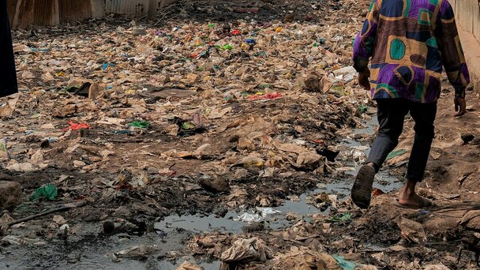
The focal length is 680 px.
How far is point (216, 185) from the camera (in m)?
4.883
